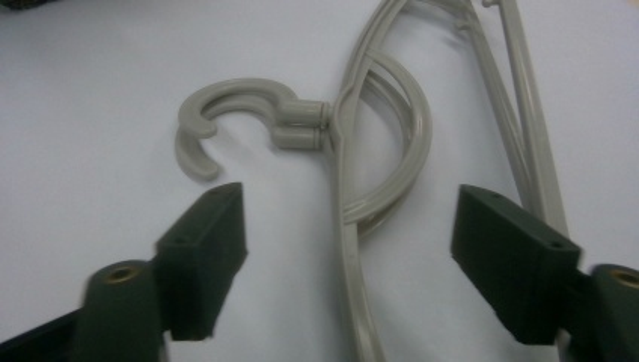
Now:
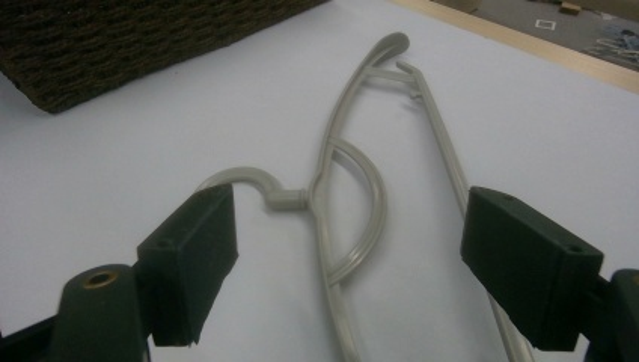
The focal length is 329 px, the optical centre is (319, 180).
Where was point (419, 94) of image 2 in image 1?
[466, 24]
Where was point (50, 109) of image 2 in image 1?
[11, 4]
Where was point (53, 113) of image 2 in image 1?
[16, 10]
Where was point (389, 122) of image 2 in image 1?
[426, 57]
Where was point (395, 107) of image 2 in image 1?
[434, 40]
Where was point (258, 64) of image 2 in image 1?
out of view
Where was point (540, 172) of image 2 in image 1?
[605, 131]
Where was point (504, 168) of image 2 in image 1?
[561, 122]
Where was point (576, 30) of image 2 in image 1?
out of view
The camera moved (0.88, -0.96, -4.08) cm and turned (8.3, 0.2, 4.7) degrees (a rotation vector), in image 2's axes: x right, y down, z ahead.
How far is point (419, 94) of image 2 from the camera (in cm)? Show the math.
Same point in image 1: (466, 24)
Lens distortion: small
Without the rotation = (466, 24) rotated by (-8.3, -0.2, -4.7) degrees = (446, 69)
Disparity in x = 446 − 419 = 27 px
Pixels from centre = 446 − 319 = 127 px
Depth = (focal length × move right − pixels from centre × move ahead) / disparity = (329 × 0.88 − 127 × (-4.08)) / 27 = (289.52 − (-518.16)) / 27 = 807.68 / 27 = 29.9 cm
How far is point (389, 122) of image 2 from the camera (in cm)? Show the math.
Same point in image 1: (426, 57)
Lens distortion: small
Without the rotation = (426, 57) rotated by (-8.3, -0.2, -4.7) degrees = (412, 101)
Disparity in x = 412 − 389 = 23 px
Pixels from centre = 412 − 319 = 93 px
Depth = (focal length × move right − pixels from centre × move ahead) / disparity = (329 × 0.88 − 93 × (-4.08)) / 23 = (289.52 − (-379.44)) / 23 = 668.96 / 23 = 29.1 cm
